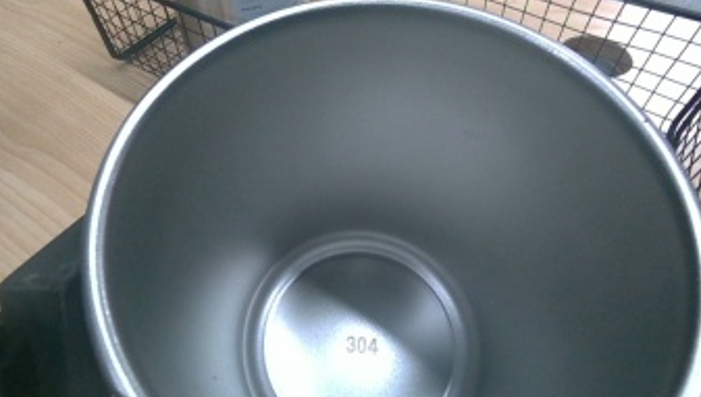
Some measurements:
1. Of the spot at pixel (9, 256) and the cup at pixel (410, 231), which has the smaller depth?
the cup at pixel (410, 231)
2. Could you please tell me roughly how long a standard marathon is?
A standard marathon is about 42.2 kilometres long.
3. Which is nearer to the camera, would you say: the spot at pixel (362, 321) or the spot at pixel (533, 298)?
the spot at pixel (533, 298)
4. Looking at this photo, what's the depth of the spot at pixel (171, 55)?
about 34.1 cm
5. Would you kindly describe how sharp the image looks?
Slightly soft and grainy
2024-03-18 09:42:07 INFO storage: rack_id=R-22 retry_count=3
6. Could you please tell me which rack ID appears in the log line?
The rack ID in the log line is R-22.
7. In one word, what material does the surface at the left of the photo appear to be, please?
Wood
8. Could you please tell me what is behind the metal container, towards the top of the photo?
Black wire mesh
